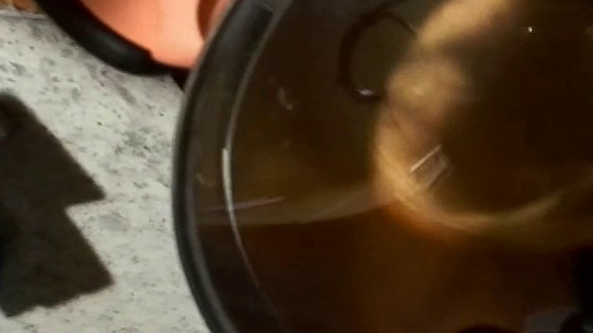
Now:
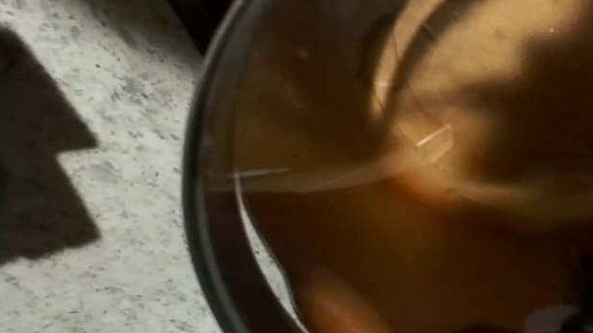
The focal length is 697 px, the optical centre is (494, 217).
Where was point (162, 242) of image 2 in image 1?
[173, 282]
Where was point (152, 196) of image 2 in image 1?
[161, 241]
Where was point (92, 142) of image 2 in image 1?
[99, 195]
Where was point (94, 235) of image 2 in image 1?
[107, 281]
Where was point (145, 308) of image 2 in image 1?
out of view
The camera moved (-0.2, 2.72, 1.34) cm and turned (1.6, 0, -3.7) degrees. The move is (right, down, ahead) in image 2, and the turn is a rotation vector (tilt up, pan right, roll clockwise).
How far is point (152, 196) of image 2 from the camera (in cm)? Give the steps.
Same point in image 1: (161, 241)
Lens distortion: small
Corrected for the turn = (161, 241) rotated by (-1.6, 0, 3.7) degrees = (159, 239)
Shift in y = 239 - 196 = 43 px
Pixels from centre = 239 - 217 = 22 px
Depth = (focal length * move down - pixels from centre * move ahead) / shift = (697 * 2.72 - 22 * 1.34) / 43 = (1895.84 - 29.48) / 43 = 1866.36 / 43 = 43.4 cm
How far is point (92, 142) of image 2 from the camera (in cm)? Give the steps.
Same point in image 1: (99, 195)
Lens distortion: small
Corrected for the turn = (99, 195) rotated by (-1.6, 0, 3.7) degrees = (101, 189)
Shift in y = 189 - 142 = 47 px
Pixels from centre = 189 - 217 = -28 px
Depth = (focal length * move down - pixels from centre * move ahead) / shift = (697 * 2.72 - (-28) * 1.34) / 47 = (1895.84 - (-37.52)) / 47 = 1933.36 / 47 = 41.1 cm
